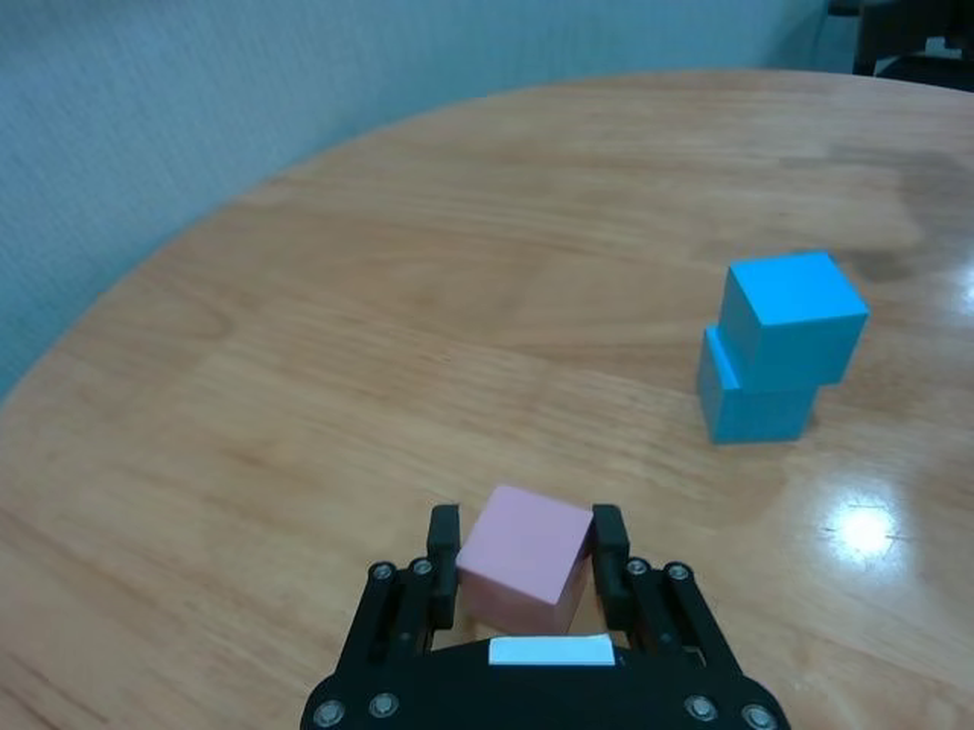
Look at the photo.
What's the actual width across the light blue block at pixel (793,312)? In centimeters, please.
4.3 cm
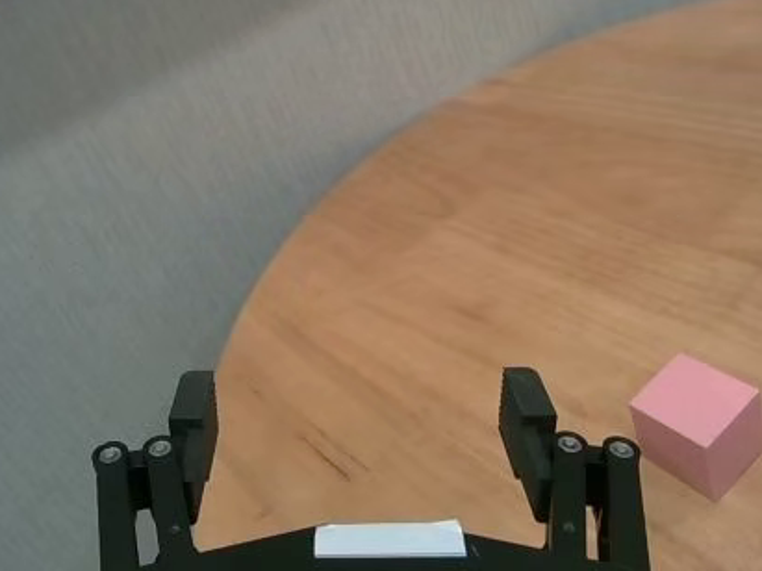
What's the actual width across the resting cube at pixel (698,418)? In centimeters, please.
4.3 cm
